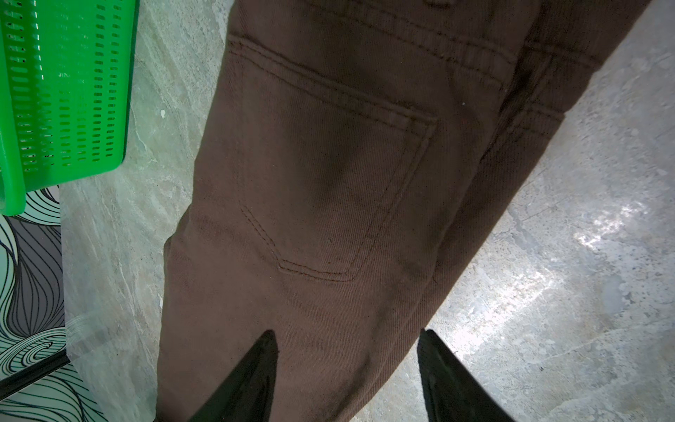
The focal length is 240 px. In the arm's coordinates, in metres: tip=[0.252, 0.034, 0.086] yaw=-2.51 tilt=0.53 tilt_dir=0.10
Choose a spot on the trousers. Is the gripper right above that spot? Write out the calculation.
Trousers: at (387, 112)
Going straight down, the gripper lands at: (387, 277)
Offset right in the picture ≈ 0.000 m
Offset up in the picture ≈ 0.088 m
Picture right, in the arm's axes = (cos(yaw), sin(yaw)) = (cos(-2.51), sin(-2.51)) = (-0.807, -0.590)
Picture up, in the arm's axes = (-sin(yaw), cos(yaw)) = (0.590, -0.807)
Move = offset right · picture right + offset up · picture up = 0.000 · (-0.807, -0.590) + 0.088 · (0.590, -0.807) = (0.052, -0.071) m
Target = tip + move = (0.252, 0.034) + (0.052, -0.071) = (0.304, -0.037) m
Length of the move = √(0.052² + (-0.071)²) = 0.088 m
Lined up (within 0.02 m)? 0.088 ≥ 0.02, so no
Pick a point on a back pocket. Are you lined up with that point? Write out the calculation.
Back pocket: at (331, 147)
Going straight down, the gripper lands at: (387, 277)
Offset right in the picture ≈ -0.031 m
Offset up in the picture ≈ 0.072 m
Picture right, in the arm's axes = (cos(yaw), sin(yaw)) = (cos(-2.51), sin(-2.51)) = (-0.807, -0.590)
Picture up, in the arm's axes = (-sin(yaw), cos(yaw)) = (0.590, -0.807)
Move = offset right · picture right + offset up · picture up = -0.031 · (-0.807, -0.590) + 0.072 · (0.590, -0.807) = (0.067, -0.040) m
Target = tip + move = (0.252, 0.034) + (0.067, -0.040) = (0.319, -0.006) m
Length of the move = √(0.067² + (-0.040)²) = 0.078 m
Lined up (within 0.02 m)? 0.078 ≥ 0.02, so no
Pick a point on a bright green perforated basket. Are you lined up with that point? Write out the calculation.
Bright green perforated basket: at (66, 53)
Going straight down, the gripper lands at: (387, 277)
Offset right in the picture ≈ -0.272 m
Offset up in the picture ≈ 0.147 m
Picture right, in the arm's axes = (cos(yaw), sin(yaw)) = (cos(-2.51), sin(-2.51)) = (-0.807, -0.590)
Picture up, in the arm's axes = (-sin(yaw), cos(yaw)) = (0.590, -0.807)
Move = offset right · picture right + offset up · picture up = -0.272 · (-0.807, -0.590) + 0.147 · (0.590, -0.807) = (0.306, 0.042) m
Target = tip + move = (0.252, 0.034) + (0.306, 0.042) = (0.558, 0.076) m
Length of the move = √(0.306² + 0.042²) = 0.309 m
Lined up (within 0.02 m)? 0.309 ≥ 0.02, so no
